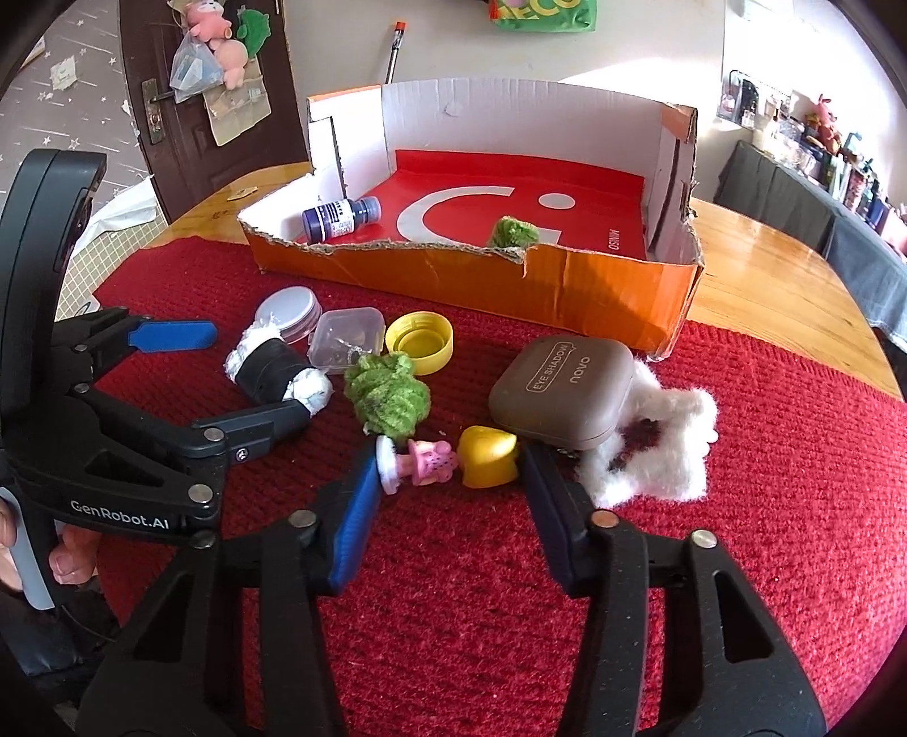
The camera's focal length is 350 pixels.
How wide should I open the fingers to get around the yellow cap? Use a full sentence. The physical width of the yellow cap comes out to 2.0 cm.
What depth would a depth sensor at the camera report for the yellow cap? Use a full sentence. From the viewpoint of this photo, the yellow cap is 11.0 cm away.
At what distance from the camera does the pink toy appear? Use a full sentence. Measured from the camera, the pink toy is 11.1 cm away.
